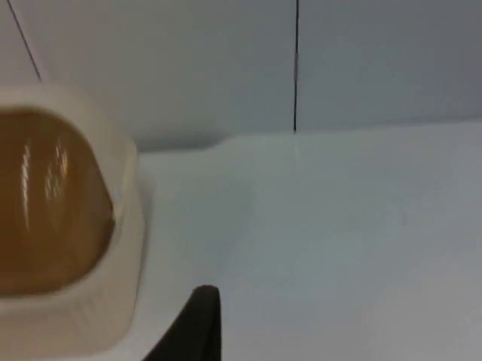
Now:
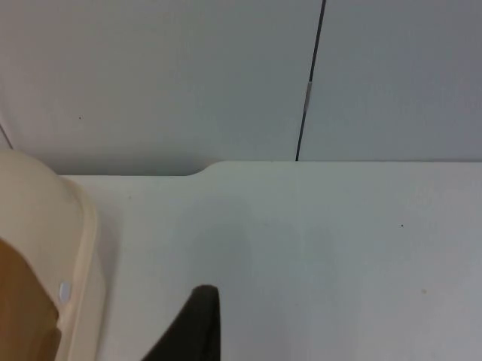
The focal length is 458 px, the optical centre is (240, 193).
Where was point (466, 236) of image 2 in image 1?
[442, 170]
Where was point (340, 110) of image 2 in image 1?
[324, 79]
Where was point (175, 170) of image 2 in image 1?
[194, 149]
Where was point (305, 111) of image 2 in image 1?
[295, 82]
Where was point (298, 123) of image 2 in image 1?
[291, 94]
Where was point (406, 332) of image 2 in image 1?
[393, 240]
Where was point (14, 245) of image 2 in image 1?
[81, 145]
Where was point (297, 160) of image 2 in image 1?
[294, 130]
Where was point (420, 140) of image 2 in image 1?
[395, 101]
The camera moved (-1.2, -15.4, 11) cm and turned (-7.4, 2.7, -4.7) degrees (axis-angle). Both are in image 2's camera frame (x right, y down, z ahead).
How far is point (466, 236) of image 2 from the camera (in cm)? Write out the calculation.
Same point in image 1: (442, 170)
Lens distortion: small
With the camera's turn undone = (442, 170) rotated by (7.4, -2.7, 4.7) degrees = (423, 127)
Disparity in y = 127 - 236 = -109 px
Pixels from centre = 127 - 193 = -66 px
Depth = (focal length * move down - pixels from centre * move ahead) / disparity = (458 * (-15.4) - (-66) * 11) / (-109) = (-7053.2 - (-726)) / (-109) = -6327.2 / (-109) = 58.0 cm
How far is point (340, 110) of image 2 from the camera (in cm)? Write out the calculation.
Same point in image 1: (324, 79)
Lens distortion: small
With the camera's turn undone = (324, 79) rotated by (7.4, -2.7, 4.7) degrees = (317, 22)
Disparity in y = 22 - 110 = -88 px
Pixels from centre = 22 - 193 = -171 px
Depth = (focal length * move down - pixels from centre * move ahead) / disparity = (458 * (-15.4) - (-171) * 11) / (-88) = (-7053.2 - (-1881)) / (-88) = -5172.2 / (-88) = 58.8 cm
